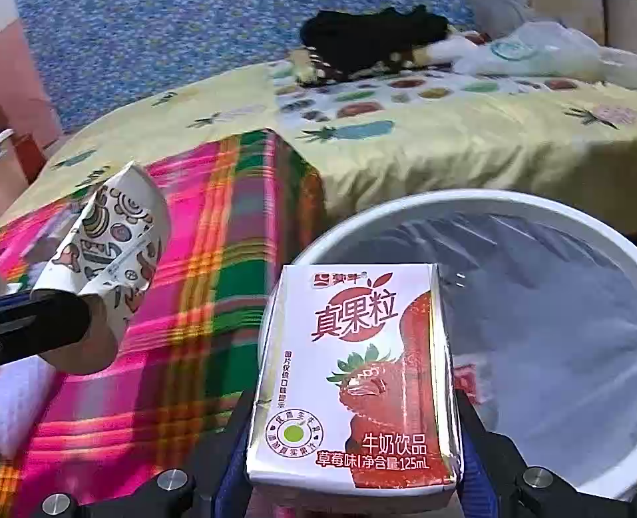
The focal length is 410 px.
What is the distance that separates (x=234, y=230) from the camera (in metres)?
0.327

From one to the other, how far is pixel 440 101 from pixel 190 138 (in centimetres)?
53.6

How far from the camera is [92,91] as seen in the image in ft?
4.330

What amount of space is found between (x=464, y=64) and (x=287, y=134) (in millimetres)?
529

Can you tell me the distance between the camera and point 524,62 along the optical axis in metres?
0.808

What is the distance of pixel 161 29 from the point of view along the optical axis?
122.9cm

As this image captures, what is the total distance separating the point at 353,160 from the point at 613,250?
16.16 inches

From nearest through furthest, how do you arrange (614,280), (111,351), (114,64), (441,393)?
(441,393) < (111,351) < (614,280) < (114,64)

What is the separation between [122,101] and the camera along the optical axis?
1.362 m

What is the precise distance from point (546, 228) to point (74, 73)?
1655mm

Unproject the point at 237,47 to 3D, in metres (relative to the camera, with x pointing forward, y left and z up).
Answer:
(1.303, 0.294, 0.755)

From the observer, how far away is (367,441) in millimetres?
88

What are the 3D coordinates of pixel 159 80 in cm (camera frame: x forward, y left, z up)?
(133.9, 59.3, 67.0)

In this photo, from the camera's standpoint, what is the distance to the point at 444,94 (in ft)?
2.536

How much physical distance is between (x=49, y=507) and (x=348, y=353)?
0.083 metres

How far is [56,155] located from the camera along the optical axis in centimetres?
117.7

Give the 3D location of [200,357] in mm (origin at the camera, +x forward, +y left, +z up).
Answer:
(223, 68, -55)

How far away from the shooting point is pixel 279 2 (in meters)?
1.218

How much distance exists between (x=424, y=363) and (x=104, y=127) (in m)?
1.442

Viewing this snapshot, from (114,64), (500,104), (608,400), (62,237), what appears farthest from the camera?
(114,64)

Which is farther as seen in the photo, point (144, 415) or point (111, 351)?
point (144, 415)

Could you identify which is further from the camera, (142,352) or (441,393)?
(142,352)

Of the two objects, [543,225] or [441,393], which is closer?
[441,393]
